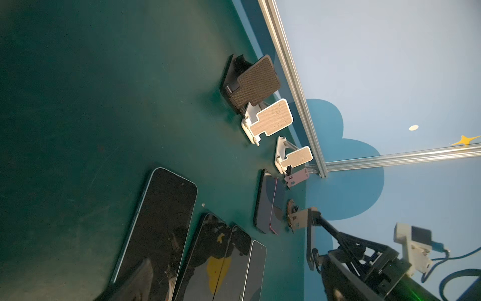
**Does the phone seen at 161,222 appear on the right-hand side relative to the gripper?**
No.

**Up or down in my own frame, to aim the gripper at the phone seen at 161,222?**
Down.

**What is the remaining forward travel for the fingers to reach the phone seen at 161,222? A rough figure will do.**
3 in.

